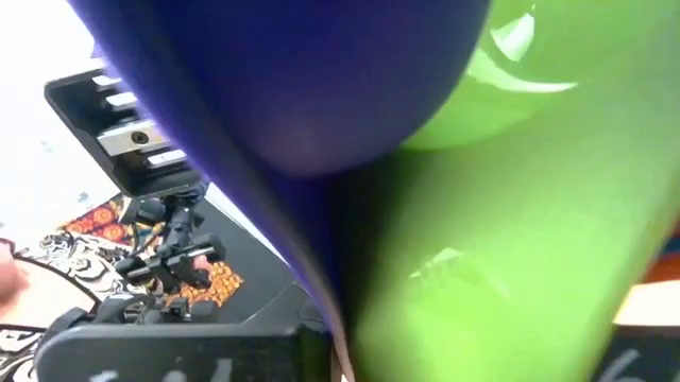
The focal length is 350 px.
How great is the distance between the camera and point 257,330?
0.116 feet

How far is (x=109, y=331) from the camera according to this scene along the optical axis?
34 millimetres

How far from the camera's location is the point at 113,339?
0.111 ft

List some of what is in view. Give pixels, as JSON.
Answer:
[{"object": "dark blue cup", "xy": [308, 73]}, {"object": "green cup", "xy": [510, 233]}]

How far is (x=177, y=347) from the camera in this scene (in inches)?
1.35

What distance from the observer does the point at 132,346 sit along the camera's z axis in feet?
0.11

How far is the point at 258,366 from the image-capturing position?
35 mm

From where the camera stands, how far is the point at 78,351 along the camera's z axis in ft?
0.11

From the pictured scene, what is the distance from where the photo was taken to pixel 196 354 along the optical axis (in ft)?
0.11
